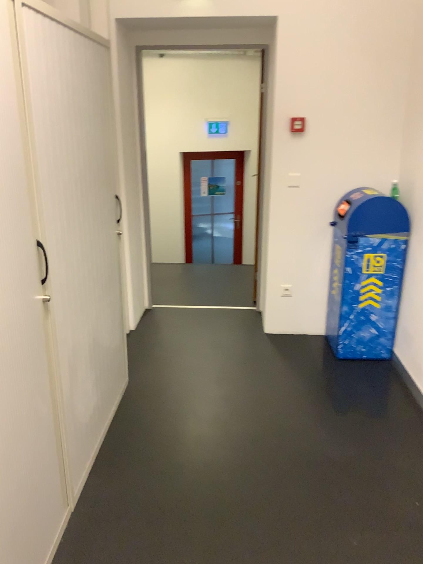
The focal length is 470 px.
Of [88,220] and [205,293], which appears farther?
[205,293]

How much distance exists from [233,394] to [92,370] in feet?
3.05

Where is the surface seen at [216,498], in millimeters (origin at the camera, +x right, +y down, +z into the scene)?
(23, 943, 2002)

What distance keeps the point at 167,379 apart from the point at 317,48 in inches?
88.4

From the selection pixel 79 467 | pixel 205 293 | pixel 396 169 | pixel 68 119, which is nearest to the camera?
pixel 68 119

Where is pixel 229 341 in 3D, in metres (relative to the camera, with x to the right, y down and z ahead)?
(0.13, 0.48, 3.41)

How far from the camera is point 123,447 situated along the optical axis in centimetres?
230

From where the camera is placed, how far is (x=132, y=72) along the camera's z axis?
128 inches

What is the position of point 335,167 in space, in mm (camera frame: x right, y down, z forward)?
(827, -721, 3135)

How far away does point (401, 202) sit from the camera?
3027 mm

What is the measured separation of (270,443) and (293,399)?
1.39 feet

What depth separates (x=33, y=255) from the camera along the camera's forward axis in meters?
1.43

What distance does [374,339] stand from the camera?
3102 millimetres

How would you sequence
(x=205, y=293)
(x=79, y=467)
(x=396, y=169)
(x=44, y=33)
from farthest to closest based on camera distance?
(x=205, y=293)
(x=396, y=169)
(x=79, y=467)
(x=44, y=33)

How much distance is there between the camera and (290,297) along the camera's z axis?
11.3ft

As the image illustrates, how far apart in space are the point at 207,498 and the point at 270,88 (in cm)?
258

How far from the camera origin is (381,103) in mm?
2986

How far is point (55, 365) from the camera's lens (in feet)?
5.53

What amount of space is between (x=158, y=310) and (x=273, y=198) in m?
1.39

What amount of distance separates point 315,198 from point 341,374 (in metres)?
1.18

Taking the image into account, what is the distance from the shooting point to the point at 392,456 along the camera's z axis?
7.37 feet

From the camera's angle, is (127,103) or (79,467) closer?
(79,467)

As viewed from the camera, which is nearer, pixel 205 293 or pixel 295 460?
pixel 295 460
